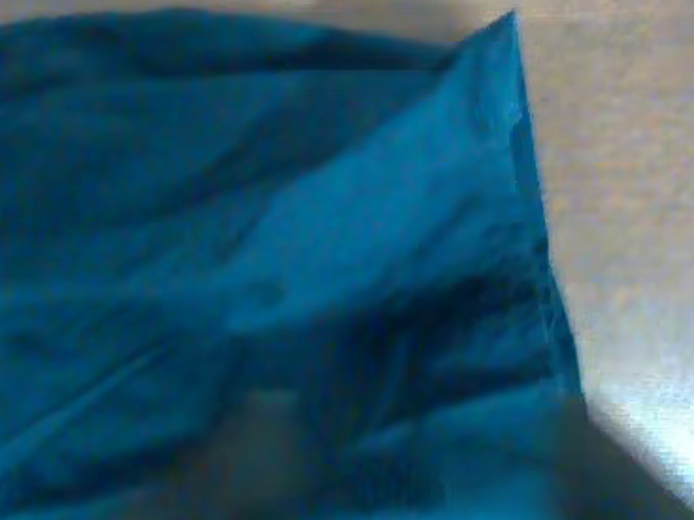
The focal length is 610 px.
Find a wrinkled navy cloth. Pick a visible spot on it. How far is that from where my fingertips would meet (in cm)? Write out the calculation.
Where the fingertips would meet: at (412, 422), depth ≈ 9.5 cm
Wrinkled navy cloth: at (168, 210), depth ≈ 29.6 cm
Ahead = object depth − fingertip depth = 29.6 − 9.5 = 20.1 cm
Right of the fingertips ≈ -11.8 cm
Down from the fingertips ≈ -2.9 cm
Straight-line distance = √(ahead² + right² + down²) = √(20.1² + (-11.8)² + (-2.9)²) = 23.5 cm
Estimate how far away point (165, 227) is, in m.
0.29
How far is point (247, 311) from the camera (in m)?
0.29
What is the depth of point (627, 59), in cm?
29.7
